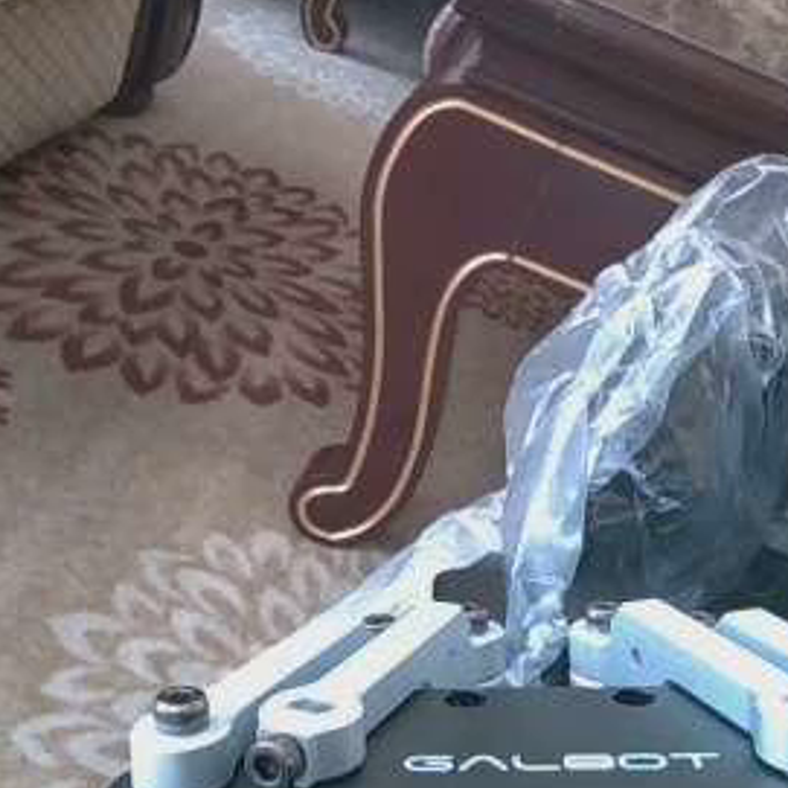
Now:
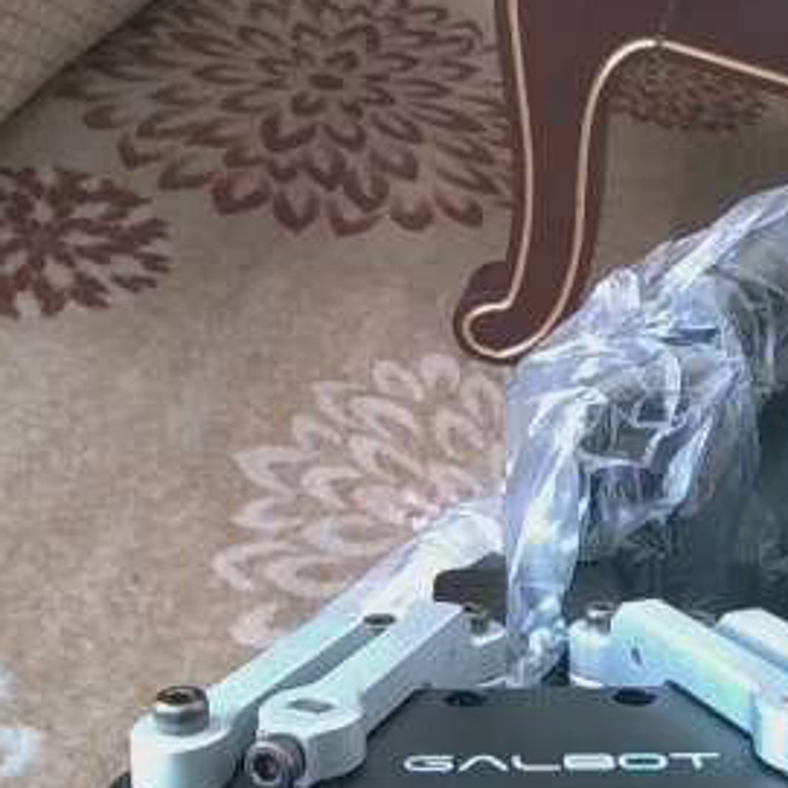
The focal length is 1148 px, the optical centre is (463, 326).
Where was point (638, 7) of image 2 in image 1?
[495, 222]
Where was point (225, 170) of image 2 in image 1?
[77, 326]
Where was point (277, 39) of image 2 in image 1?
[146, 202]
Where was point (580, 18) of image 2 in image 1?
[439, 227]
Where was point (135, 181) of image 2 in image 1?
out of view
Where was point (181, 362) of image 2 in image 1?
[7, 518]
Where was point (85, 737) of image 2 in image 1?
out of view
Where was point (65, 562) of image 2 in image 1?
out of view
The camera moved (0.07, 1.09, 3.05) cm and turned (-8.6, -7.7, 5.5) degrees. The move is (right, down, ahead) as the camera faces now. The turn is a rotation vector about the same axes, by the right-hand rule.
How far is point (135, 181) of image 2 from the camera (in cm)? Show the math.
In image 1: out of view, so can't triangulate
Estimated depth ≈ 105.8 cm
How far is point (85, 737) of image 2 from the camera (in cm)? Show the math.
In image 1: out of view, so can't triangulate
Estimated depth ≈ 63.9 cm
